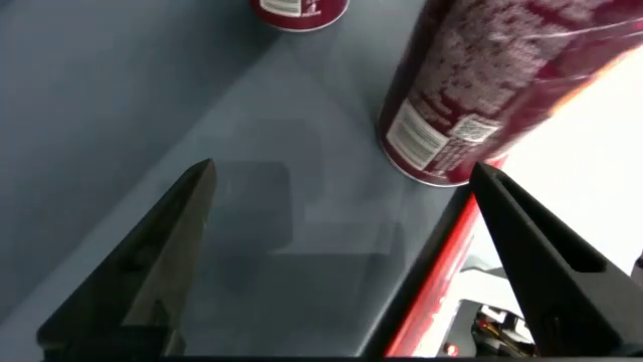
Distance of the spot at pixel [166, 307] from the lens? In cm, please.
8.3 centimeters.
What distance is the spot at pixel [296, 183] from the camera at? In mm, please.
172 millimeters.
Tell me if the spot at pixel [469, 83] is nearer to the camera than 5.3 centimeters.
No.
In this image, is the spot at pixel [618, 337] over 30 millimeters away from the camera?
Yes.
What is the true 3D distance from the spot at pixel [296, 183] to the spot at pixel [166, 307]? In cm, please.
9.8 centimeters.
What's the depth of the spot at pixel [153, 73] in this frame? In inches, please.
7.7 inches.
